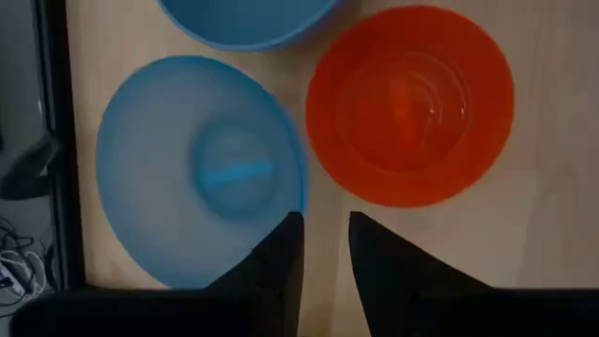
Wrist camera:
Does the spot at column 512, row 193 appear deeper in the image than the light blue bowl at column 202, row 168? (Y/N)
N

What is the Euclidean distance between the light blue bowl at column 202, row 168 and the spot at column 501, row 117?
243 mm

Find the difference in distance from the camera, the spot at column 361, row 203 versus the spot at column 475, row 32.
56 mm

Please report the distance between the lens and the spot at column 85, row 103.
329 mm

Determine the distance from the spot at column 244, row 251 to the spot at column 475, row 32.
239 mm

